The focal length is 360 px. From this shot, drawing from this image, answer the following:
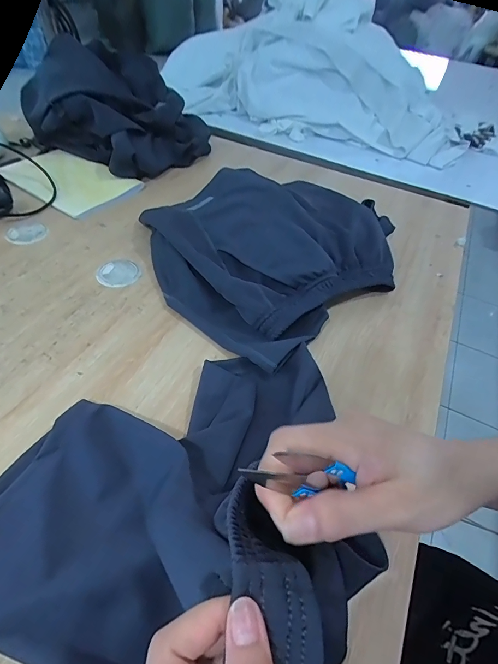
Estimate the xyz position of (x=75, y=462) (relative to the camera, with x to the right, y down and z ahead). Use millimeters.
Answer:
(-167, 126, 345)

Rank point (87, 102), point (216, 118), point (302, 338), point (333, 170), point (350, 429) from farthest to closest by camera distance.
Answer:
point (216, 118)
point (333, 170)
point (87, 102)
point (302, 338)
point (350, 429)

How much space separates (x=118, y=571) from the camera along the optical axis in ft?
0.924

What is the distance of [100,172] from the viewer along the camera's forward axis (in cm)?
76.2

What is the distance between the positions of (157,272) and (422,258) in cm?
47.8

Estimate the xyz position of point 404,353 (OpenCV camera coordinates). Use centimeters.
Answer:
(21.9, 3.0, 50.4)

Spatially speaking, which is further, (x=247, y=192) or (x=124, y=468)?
(x=247, y=192)

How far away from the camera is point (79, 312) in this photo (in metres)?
0.505

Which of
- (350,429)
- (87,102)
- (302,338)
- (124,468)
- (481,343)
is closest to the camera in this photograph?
(350,429)

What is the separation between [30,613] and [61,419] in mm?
163

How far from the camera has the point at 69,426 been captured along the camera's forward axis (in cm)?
36.8

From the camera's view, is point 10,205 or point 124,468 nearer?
point 124,468

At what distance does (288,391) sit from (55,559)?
271 millimetres

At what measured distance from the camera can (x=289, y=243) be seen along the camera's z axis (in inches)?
21.52

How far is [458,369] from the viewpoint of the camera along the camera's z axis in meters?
1.547

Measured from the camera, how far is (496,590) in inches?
14.19

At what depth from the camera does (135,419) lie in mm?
377

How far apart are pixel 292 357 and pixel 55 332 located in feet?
1.038

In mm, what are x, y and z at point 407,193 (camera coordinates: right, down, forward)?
(366, -321, 828)

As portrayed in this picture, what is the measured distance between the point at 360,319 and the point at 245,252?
0.660 feet

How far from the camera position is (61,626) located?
258 millimetres

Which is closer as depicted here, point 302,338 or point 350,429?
point 350,429

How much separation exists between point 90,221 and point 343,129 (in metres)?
0.773
